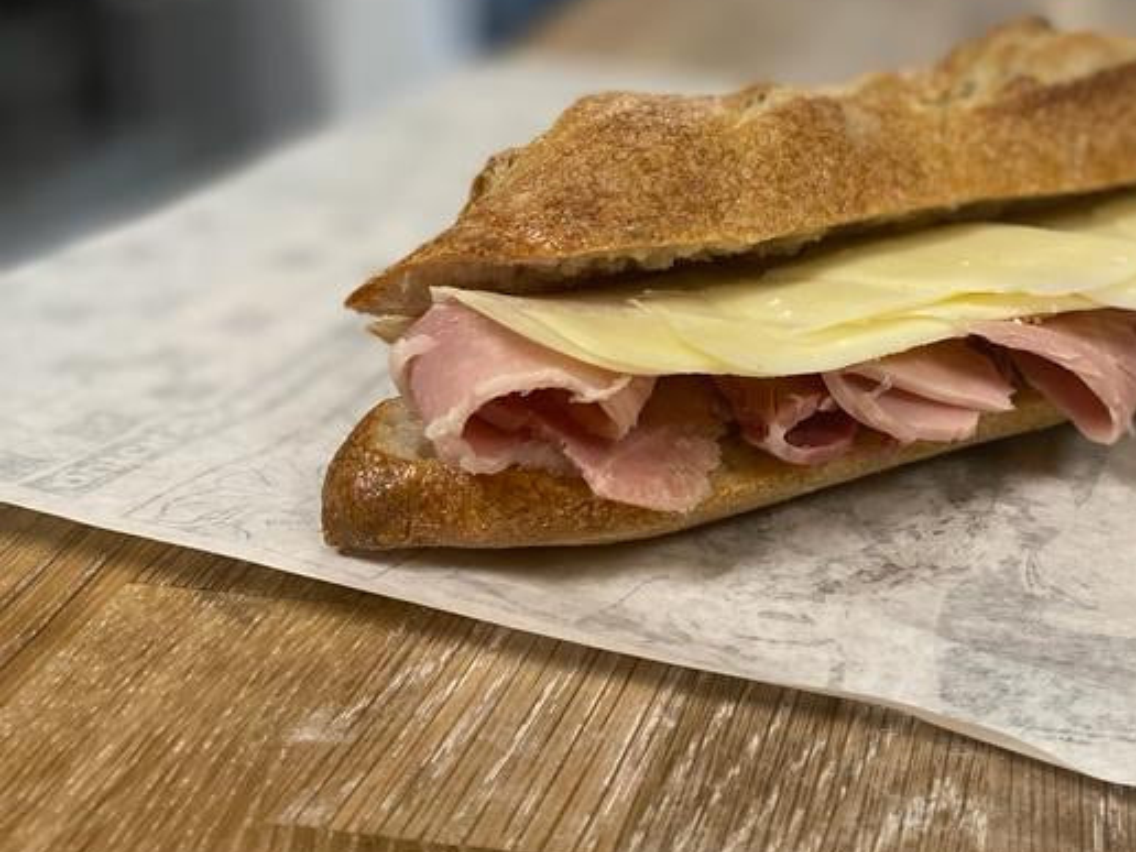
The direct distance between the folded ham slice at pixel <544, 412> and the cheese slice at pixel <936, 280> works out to 7 centimetres.
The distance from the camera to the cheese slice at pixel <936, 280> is 43 centimetres.
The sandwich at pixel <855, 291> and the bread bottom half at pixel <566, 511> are 7 centimetres apart.
